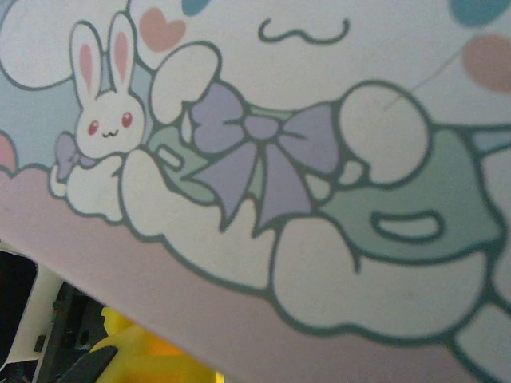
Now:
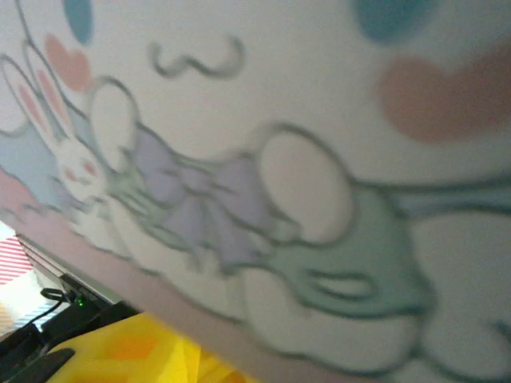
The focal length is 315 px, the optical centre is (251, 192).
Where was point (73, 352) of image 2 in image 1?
on the gripper
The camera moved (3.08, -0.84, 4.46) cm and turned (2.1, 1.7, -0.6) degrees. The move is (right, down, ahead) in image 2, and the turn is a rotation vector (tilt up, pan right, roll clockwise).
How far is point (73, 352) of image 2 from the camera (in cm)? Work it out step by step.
Match in image 1: it moves with the camera, so can't triangulate
Estimated depth ≈ 6.2 cm
